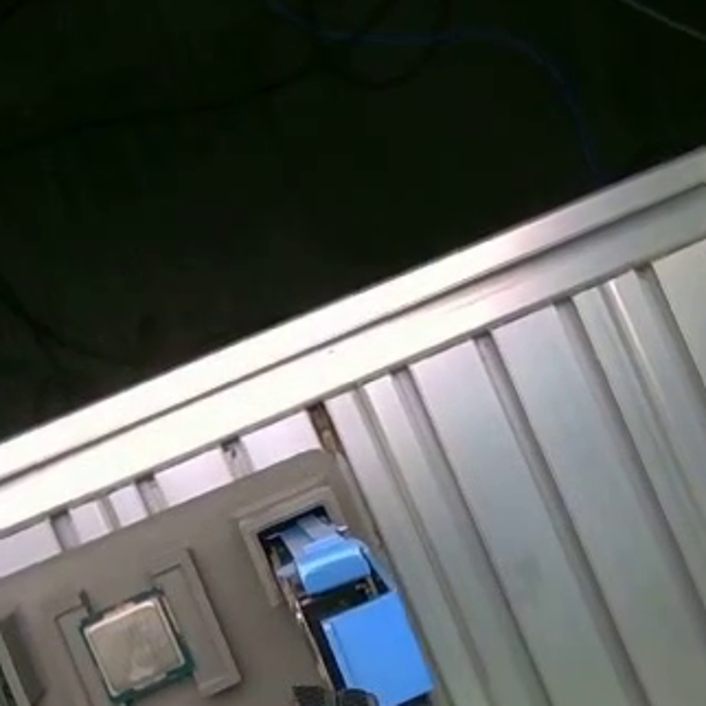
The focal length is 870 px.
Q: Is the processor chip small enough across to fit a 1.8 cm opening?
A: nope
